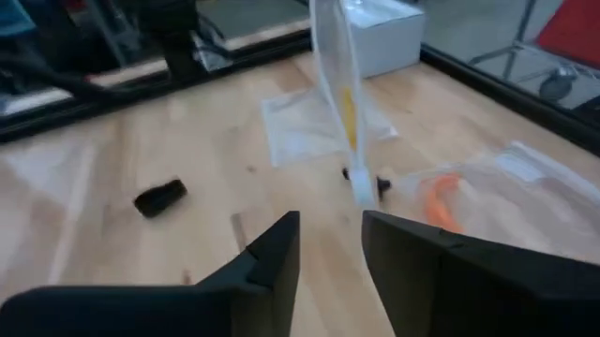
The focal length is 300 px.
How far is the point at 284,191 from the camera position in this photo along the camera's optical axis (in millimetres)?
327

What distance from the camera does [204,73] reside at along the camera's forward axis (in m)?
0.550

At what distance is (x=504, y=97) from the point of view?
0.376 metres

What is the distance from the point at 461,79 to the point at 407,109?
103mm

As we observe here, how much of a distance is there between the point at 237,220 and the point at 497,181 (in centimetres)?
25.9

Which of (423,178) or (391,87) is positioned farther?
(391,87)

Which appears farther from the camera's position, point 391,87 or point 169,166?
point 391,87

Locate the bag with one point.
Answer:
[334, 84]

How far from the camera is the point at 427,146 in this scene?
34.6 centimetres

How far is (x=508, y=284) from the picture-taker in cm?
4.8

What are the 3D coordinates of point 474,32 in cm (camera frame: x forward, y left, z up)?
(222.2, -127.8, 102.0)

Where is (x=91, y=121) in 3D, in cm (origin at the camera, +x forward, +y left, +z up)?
(50.9, 35.5, 8.3)

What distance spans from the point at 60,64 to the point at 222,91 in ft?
7.439

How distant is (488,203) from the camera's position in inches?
10.90

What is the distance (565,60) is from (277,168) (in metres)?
1.278

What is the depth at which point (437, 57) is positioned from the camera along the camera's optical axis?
46.2 cm

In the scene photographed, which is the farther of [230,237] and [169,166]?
[169,166]

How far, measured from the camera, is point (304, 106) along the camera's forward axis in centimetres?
44.6
